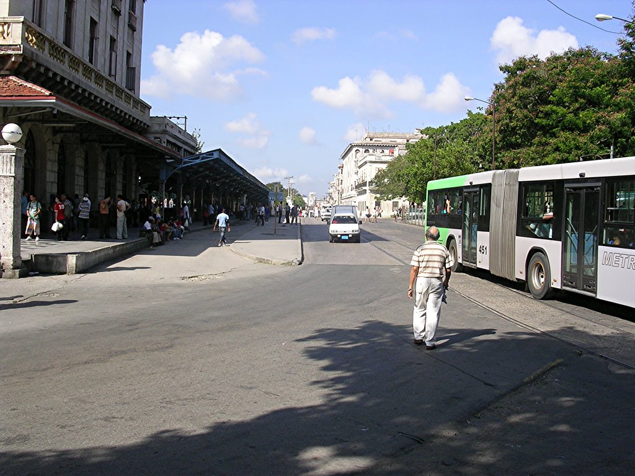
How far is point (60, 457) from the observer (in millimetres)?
4320

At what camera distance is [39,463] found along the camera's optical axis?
4.21 meters

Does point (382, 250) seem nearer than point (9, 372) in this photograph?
No

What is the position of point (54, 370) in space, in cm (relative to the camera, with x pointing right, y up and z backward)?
(-298, -150, -671)

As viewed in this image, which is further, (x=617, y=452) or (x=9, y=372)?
(x=9, y=372)

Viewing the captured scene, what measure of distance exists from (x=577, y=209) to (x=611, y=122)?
17.9 meters

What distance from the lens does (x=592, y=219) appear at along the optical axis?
38.4 ft

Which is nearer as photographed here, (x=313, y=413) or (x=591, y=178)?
(x=313, y=413)

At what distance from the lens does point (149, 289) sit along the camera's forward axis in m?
14.3

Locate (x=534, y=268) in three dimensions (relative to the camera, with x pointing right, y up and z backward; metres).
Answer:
(5.04, -0.70, -13.81)

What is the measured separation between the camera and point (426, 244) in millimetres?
8109

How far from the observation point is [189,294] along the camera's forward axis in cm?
1366

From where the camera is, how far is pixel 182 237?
3062cm

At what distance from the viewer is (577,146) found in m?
29.8

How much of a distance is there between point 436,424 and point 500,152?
3433 cm

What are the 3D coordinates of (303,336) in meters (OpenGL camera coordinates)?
(-0.21, -1.46, -8.81)

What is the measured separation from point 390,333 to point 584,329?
3480mm

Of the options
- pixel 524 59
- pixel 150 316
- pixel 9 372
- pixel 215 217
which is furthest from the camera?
pixel 215 217

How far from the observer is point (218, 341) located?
841cm

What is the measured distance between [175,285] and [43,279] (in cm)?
320

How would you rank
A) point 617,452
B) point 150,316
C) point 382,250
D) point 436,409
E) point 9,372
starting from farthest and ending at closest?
point 382,250, point 150,316, point 9,372, point 436,409, point 617,452

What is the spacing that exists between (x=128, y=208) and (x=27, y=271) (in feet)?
30.0

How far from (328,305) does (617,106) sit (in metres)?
23.0
